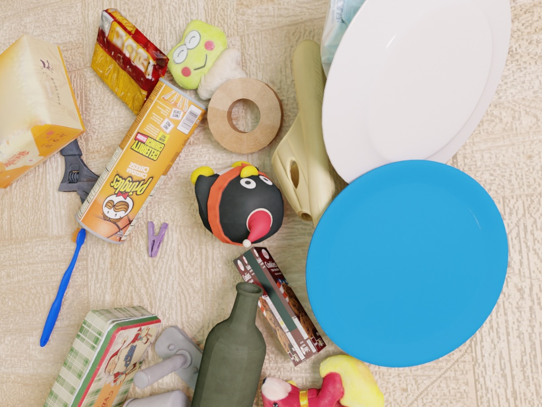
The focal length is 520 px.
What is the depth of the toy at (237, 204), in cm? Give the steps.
Edges: (197, 202), (283, 202)
Actual span parallel to the image plane: about 10.3 cm
Span in pixels = 283 - 197 = 86 px
Distance = focal length * actual span / span in pixels = 520 * 10.3 / 86 = 62.3 cm
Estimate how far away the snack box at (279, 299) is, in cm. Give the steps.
Edges: (246, 250), (311, 356)
Actual span parallel to the image plane: about 14.9 cm
Span in pixels = sqrt((311 - 246)^2 + (356 - 250)^2) = 124 px
Distance = focal length * actual span / span in pixels = 520 * 14.9 / 124 = 62.5 cm
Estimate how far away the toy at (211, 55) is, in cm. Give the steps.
Edges: (188, 23), (225, 82)
Actual span parallel to the image plane: about 9.2 cm
Span in pixels = sqrt((225 - 188)^2 + (82 - 23)^2) = 70 px
Distance = focal length * actual span / span in pixels = 520 * 9.2 / 70 = 68.3 cm
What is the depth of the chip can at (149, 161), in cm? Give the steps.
Edges: (184, 91), (94, 235)
Actual span parallel to the image plane: about 22.6 cm
Span in pixels = sqrt((184 - 94)^2 + (235 - 91)^2) = 170 px
Distance = focal length * actual span / span in pixels = 520 * 22.6 / 170 = 69.1 cm
